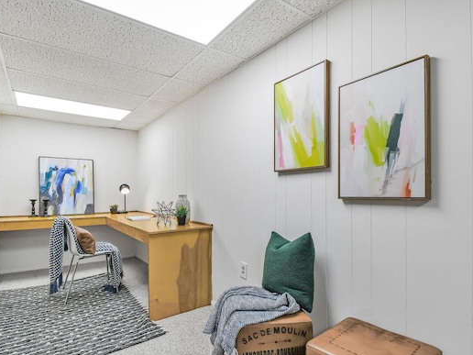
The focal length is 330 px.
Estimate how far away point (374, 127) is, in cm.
153.4
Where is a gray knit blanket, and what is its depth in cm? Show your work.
Location: (243, 316)
Opposite edges: (210, 337), (286, 293)
Apparent span = √((286 − 210)² + (337 − 293)²) = 88 px
Physical span ≈ 44.0 cm
Distance = focal length × physical span ÷ apparent span = 330 × 44.0 ÷ 88 = 165.0 cm
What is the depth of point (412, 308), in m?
1.425
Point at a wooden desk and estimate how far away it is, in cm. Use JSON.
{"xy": [164, 256], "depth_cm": 239.7}
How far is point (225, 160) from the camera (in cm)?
248.4
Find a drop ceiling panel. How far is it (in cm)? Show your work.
Location: (77, 67)
Opposite edges: (2, 49), (163, 83)
Apparent span = √((163 − 2)² + (83 − 49)²) = 165 px
Physical span ≈ 119.7 cm
Distance = focal length × physical span ÷ apparent span = 330 × 119.7 ÷ 165 = 239.4 cm
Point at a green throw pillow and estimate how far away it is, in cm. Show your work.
Location: (291, 268)
Opposite edges: (276, 232), (305, 310)
Apparent span = √((305 − 276)² + (310 − 232)²) = 83 px
Physical span ≈ 43.7 cm
Distance = focal length × physical span ÷ apparent span = 330 × 43.7 ÷ 83 = 173.7 cm
